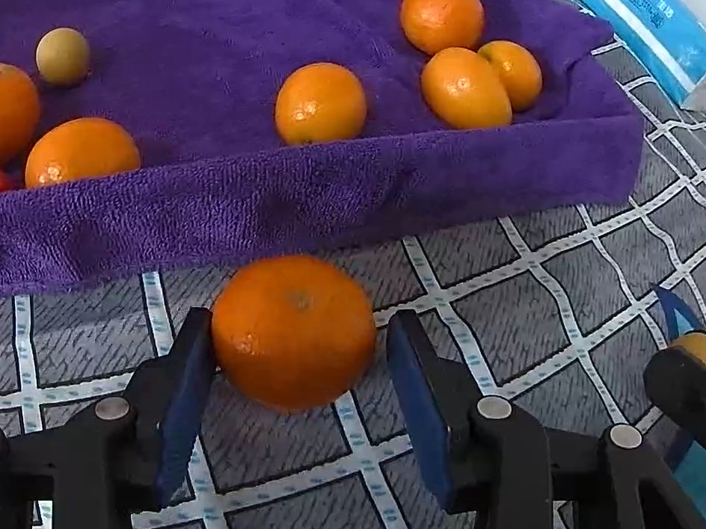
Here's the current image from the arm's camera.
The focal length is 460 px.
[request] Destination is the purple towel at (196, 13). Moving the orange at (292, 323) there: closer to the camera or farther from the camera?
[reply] Farther.
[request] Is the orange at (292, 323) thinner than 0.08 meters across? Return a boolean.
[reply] True
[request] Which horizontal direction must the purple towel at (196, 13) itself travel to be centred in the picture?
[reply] Right.
